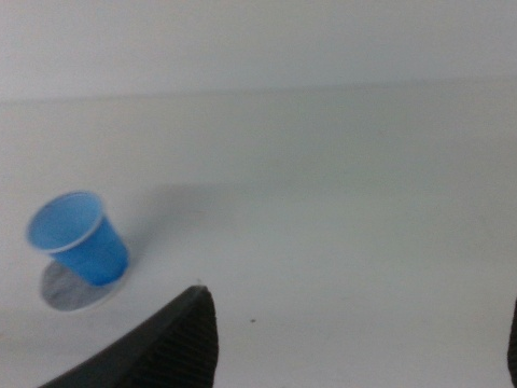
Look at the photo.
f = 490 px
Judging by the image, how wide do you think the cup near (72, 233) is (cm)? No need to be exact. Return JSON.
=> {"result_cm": 6}
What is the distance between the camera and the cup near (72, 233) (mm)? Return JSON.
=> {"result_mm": 459}
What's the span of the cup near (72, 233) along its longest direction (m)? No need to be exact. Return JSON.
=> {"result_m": 0.09}
